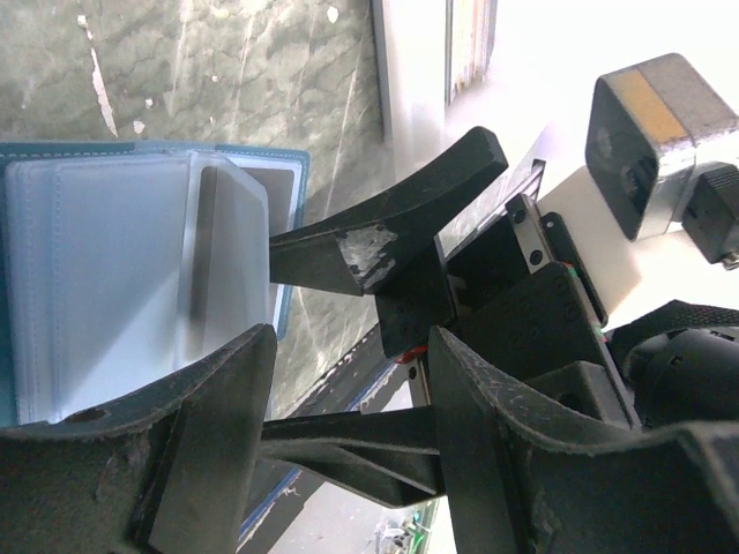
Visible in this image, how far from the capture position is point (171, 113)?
0.159 m

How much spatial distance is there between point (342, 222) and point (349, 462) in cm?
9.5

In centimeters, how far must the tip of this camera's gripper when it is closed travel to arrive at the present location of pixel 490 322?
4.9

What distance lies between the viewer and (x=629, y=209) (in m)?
0.139

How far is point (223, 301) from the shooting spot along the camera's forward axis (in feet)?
0.572

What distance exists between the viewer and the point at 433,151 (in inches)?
9.97

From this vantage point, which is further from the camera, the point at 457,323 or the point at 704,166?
the point at 457,323

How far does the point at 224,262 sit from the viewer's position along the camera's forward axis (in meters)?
0.170

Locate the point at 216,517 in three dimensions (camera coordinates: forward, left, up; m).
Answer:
(0.094, 0.032, -0.050)

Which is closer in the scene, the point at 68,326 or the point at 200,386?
the point at 200,386

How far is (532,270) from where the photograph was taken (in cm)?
16.7

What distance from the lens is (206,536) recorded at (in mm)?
89

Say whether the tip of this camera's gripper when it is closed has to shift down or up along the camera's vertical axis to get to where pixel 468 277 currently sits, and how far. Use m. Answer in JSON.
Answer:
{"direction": "up", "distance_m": 0.020}

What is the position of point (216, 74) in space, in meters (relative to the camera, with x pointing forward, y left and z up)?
(0.169, 0.057, 0.077)

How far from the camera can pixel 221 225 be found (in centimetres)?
16.4

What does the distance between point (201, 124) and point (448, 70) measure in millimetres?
177

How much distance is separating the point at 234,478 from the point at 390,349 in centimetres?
12.1

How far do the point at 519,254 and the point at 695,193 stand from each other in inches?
2.76

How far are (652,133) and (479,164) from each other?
0.209ft

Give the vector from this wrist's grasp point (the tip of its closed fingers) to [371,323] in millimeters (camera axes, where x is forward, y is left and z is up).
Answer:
(216, -1, -16)

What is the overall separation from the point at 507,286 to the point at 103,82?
161mm

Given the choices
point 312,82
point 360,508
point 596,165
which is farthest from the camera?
point 360,508

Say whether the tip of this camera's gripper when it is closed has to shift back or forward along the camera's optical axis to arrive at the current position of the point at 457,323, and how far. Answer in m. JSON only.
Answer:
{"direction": "forward", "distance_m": 0.037}

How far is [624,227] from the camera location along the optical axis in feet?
0.479

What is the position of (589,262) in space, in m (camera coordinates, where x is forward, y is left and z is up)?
(0.157, -0.077, 0.006)

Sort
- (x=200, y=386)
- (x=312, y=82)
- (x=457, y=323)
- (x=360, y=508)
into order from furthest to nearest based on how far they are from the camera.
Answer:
(x=360, y=508) → (x=312, y=82) → (x=457, y=323) → (x=200, y=386)

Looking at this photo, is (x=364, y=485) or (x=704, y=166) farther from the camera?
(x=364, y=485)
